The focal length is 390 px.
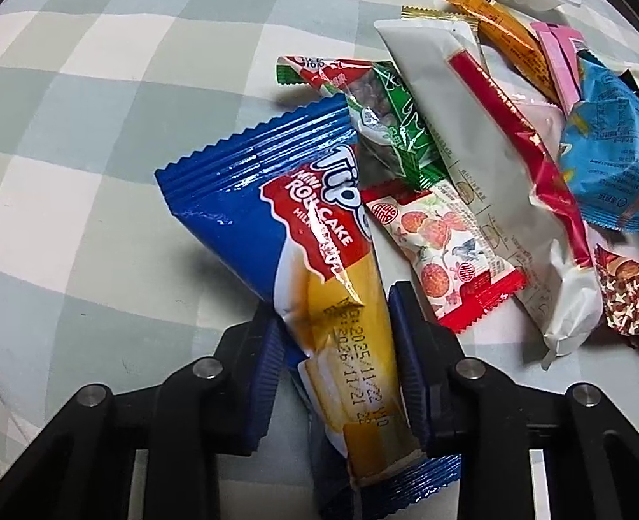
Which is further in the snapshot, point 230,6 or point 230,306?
point 230,6

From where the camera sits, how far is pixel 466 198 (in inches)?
5.67

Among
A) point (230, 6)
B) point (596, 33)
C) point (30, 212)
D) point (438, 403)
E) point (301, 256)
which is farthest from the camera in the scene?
point (596, 33)

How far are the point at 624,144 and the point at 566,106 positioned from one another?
75 millimetres

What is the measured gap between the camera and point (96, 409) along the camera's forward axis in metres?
0.07

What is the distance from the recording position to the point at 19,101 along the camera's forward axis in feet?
0.43

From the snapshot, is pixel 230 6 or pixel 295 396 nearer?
pixel 295 396

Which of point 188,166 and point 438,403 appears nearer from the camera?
point 438,403

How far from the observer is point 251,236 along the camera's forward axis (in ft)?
0.33

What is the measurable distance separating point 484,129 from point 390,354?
0.09 m

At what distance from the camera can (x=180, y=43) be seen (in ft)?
0.51

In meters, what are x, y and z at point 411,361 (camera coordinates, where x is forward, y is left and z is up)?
(0.087, -0.021, -0.024)

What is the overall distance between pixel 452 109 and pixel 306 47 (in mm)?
78

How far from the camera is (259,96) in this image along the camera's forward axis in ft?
0.50

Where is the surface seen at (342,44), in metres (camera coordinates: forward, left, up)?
(0.170, -0.010, 0.104)

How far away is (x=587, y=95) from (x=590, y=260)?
8.8cm

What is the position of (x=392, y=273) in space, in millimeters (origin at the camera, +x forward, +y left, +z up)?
(136, -25, -5)

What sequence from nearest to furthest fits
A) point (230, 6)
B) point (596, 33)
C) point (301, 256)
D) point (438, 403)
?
point (438, 403)
point (301, 256)
point (230, 6)
point (596, 33)

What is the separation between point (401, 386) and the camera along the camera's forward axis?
0.309 ft

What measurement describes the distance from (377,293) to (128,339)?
0.256 feet

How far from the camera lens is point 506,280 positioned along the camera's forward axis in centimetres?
13.7

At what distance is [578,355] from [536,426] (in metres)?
0.09

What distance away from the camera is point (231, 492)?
0.337 feet
